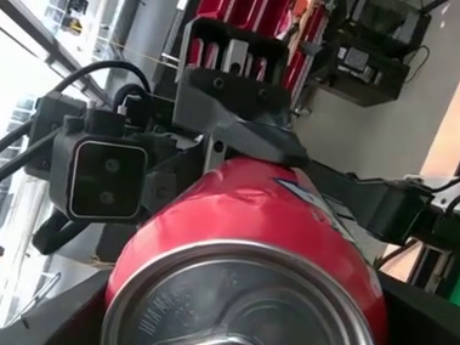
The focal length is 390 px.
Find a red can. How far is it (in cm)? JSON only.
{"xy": [242, 340], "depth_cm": 7.7}
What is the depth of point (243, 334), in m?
0.079
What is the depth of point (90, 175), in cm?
21.3
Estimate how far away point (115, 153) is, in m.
0.217
